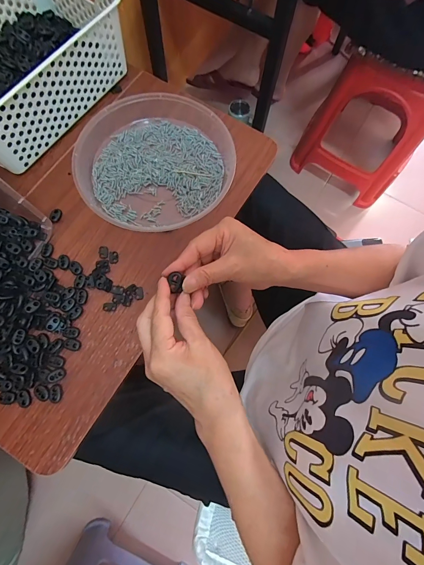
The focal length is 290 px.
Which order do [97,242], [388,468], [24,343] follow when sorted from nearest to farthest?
[388,468], [24,343], [97,242]

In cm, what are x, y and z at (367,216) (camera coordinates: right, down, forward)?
(56.5, -24.1, 107.1)

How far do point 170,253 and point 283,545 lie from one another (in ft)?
1.121

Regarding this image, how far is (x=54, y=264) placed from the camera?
42.0cm

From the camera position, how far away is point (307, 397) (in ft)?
0.941

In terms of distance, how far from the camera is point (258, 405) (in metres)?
0.365

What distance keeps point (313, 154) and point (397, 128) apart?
1.337 feet

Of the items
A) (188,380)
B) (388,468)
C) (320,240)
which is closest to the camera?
(388,468)

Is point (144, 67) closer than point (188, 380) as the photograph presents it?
No

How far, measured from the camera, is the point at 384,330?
0.238 metres

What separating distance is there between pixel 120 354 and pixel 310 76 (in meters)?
1.303

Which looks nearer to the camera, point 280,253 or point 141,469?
point 280,253

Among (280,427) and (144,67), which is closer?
(280,427)

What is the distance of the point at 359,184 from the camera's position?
39.32 inches

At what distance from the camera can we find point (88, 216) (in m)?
0.446

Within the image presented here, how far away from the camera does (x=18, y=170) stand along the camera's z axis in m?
0.446

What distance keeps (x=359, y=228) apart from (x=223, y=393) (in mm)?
1006

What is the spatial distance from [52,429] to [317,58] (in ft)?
5.160

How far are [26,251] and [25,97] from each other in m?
0.203

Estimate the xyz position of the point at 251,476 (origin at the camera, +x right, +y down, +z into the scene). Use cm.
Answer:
(3.6, 17.4, 26.4)

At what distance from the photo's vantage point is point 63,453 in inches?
14.25

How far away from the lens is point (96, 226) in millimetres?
440

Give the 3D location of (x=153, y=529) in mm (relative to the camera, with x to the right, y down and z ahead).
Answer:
(-161, 679, 809)
